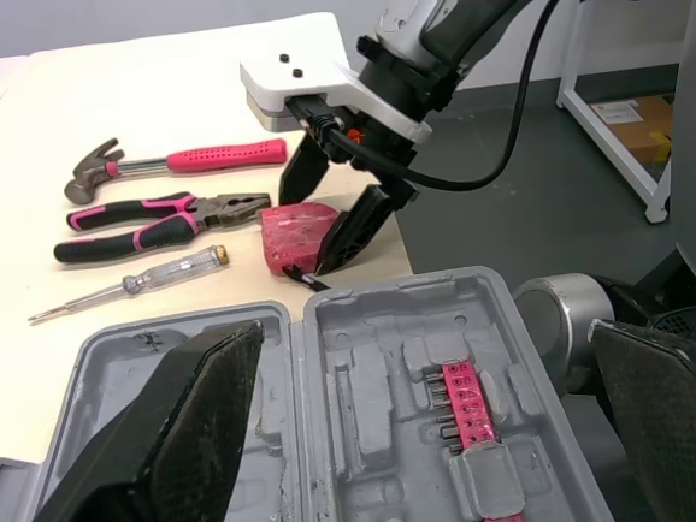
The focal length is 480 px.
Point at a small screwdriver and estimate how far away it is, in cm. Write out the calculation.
Location: (210, 259)
Edge pixels: (29, 319), (227, 254)
Span in the image = sqrt((227 - 29)^2 + (319 - 254)^2) = 208 px
Actual span ≈ 13.3 cm
Depth = focal length * actual span / span in the image = 480 * 13.3 / 208 = 30.7 cm
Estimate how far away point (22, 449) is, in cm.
24.6
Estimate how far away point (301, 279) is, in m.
0.311
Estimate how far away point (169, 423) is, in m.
0.061
